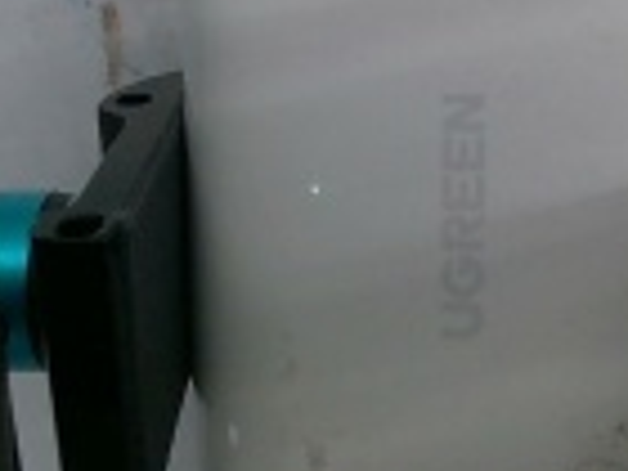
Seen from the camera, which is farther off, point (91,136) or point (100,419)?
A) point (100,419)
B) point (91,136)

B

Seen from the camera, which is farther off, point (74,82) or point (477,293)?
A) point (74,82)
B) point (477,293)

A

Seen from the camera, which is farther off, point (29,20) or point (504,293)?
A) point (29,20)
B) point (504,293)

A

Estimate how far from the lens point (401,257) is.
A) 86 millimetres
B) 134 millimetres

A

